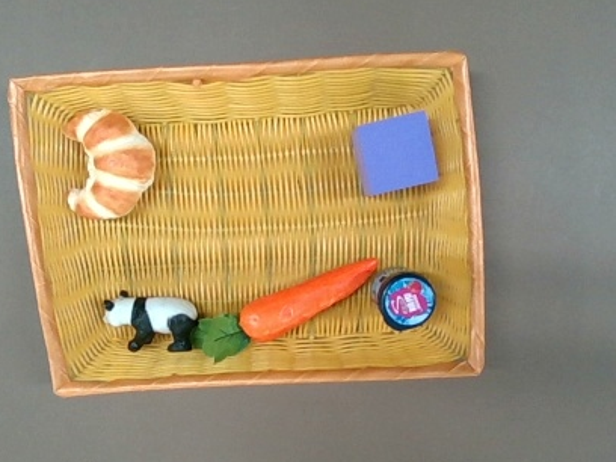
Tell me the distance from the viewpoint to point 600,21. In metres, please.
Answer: 0.565 m.
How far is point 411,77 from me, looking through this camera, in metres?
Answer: 0.521 m.
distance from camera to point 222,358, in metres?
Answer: 0.542 m.
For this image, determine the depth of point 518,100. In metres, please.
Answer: 0.568 m.
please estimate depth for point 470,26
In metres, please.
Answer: 0.566 m.
